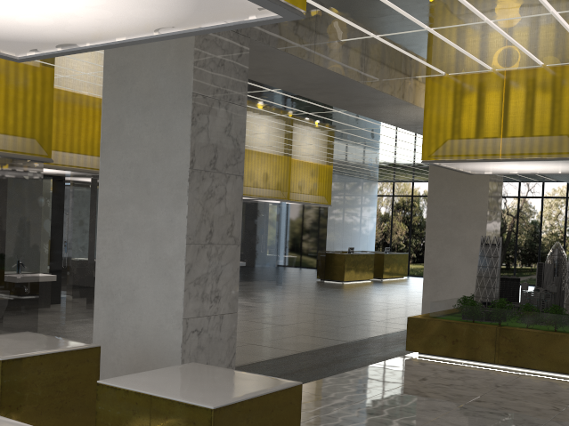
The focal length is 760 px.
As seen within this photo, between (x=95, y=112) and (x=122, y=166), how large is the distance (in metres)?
9.43

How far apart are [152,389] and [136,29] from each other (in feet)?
10.0

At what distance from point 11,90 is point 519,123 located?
10.0 metres

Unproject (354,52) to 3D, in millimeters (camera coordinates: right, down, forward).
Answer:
(1208, -2895, 14421)

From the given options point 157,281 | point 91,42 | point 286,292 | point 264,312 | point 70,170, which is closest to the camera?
point 91,42

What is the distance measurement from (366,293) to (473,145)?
18.4 m

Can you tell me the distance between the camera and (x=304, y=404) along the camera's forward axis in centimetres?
1158

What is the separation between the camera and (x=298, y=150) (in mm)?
32519

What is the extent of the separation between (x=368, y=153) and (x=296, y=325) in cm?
1351

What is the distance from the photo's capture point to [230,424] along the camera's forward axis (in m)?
6.30

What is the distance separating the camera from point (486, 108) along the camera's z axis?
16.3 meters

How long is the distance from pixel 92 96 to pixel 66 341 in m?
11.8

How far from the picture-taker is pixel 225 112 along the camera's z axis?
1077 cm

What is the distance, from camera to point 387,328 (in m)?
21.8

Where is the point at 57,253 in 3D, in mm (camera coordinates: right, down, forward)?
(-6867, 1201, 22344)

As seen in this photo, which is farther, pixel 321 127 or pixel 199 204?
pixel 321 127

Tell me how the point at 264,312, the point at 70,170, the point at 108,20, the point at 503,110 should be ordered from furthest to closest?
the point at 264,312 > the point at 70,170 > the point at 503,110 > the point at 108,20

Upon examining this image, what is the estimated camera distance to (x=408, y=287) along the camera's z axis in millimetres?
39234

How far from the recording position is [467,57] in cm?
1501

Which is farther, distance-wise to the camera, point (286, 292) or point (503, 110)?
point (286, 292)

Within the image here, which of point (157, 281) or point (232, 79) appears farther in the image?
point (232, 79)

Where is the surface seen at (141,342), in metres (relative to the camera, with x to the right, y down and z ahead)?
(-1.98, 1.80, 10.33)

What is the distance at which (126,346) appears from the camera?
10450 mm
